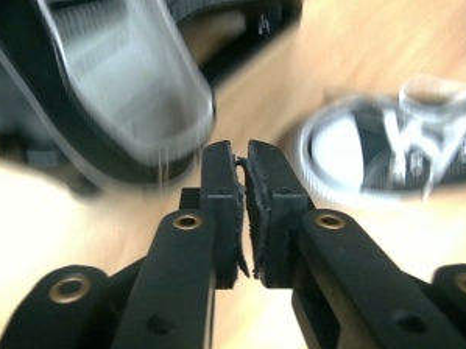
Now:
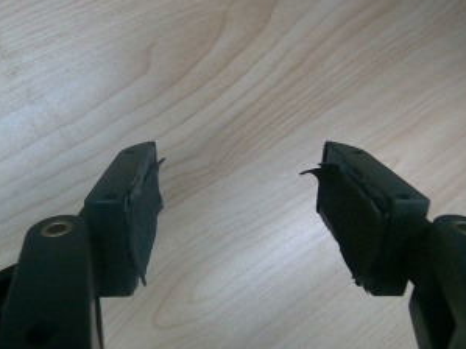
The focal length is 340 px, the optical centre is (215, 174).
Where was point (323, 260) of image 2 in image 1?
out of view
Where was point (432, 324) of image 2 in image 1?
on the gripper
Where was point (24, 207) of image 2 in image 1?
out of view
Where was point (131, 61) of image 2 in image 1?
hidden
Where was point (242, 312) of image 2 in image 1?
out of view
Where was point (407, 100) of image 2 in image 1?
hidden
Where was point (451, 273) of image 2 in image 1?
on the gripper
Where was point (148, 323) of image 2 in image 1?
out of view
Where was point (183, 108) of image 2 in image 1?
hidden
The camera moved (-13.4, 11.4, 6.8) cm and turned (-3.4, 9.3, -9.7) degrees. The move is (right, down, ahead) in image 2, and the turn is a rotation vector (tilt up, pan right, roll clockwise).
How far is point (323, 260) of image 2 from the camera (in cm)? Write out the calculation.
Match in image 1: out of view, so can't triangulate
Estimated depth ≈ 19.3 cm
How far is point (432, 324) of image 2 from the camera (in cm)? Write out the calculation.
Match in image 1: it moves with the camera, so can't triangulate
Estimated depth ≈ 6.8 cm
